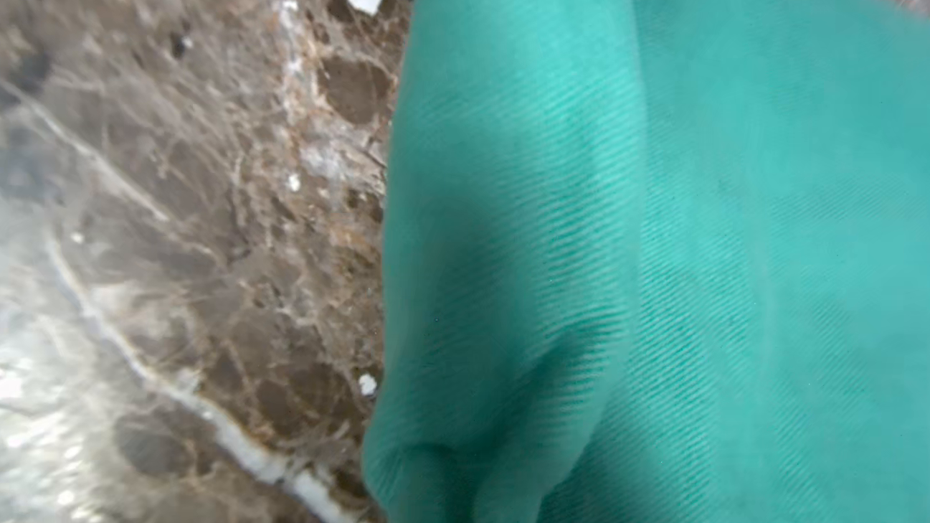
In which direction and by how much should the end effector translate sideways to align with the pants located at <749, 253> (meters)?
0.077 m to the right

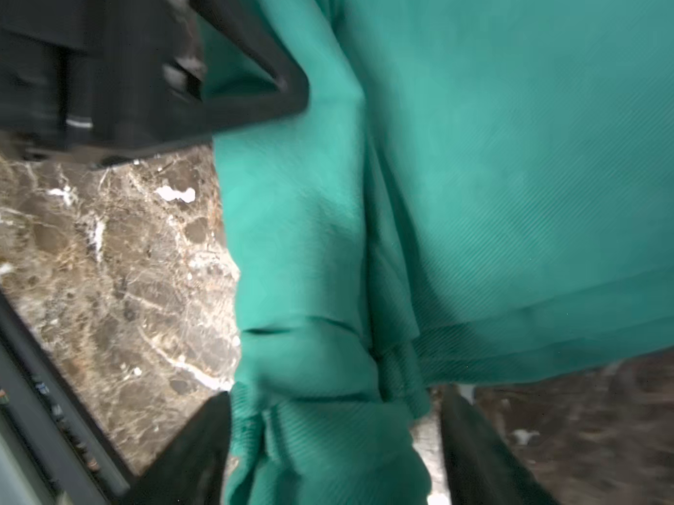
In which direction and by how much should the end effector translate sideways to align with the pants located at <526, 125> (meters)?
0.073 m to the right

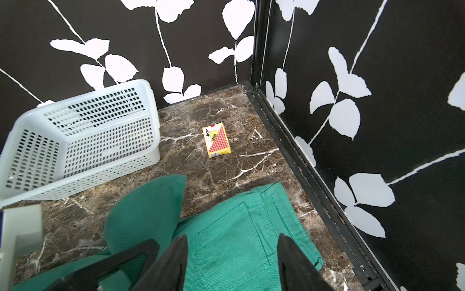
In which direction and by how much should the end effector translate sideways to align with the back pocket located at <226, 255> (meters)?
0.008 m to the left

